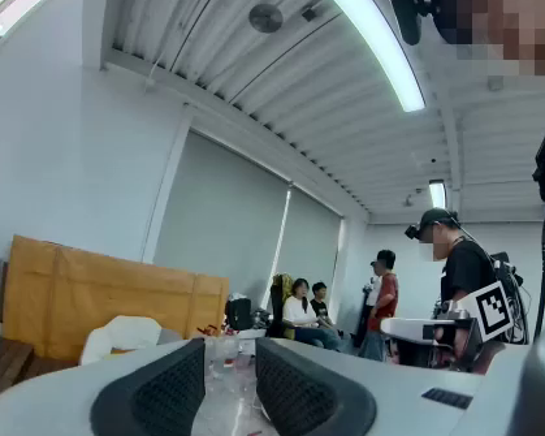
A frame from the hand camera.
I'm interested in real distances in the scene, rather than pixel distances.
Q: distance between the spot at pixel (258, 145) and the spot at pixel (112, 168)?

Roughly 1.68 meters.

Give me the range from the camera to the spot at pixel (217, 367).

Roughly 1.49 meters.

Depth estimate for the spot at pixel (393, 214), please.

Roughly 4.16 meters.

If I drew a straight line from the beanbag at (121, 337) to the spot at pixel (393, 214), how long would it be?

Roughly 4.98 meters.

